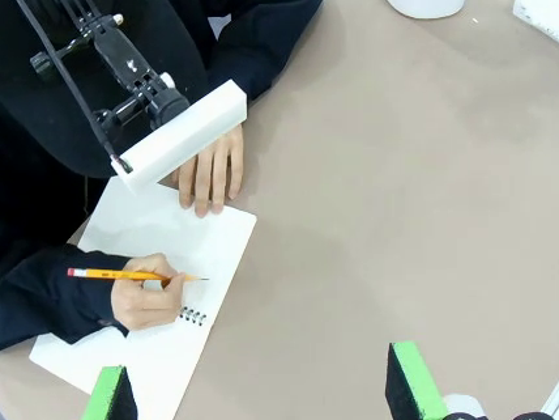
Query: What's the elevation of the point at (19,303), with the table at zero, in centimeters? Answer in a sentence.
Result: Its height is 7 centimeters.
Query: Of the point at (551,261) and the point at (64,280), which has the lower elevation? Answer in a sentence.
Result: It's the point at (551,261).
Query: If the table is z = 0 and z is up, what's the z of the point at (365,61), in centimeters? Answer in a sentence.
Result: Its height is 0 centimeters.
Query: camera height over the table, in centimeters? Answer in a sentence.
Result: It's 54 centimeters up.
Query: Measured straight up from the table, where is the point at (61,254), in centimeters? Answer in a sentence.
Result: Its height is 5 centimeters.
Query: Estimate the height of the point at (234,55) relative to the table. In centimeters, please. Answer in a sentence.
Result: It's 6 centimeters up.
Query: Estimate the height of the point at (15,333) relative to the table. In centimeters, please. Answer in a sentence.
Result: It's 5 centimeters up.
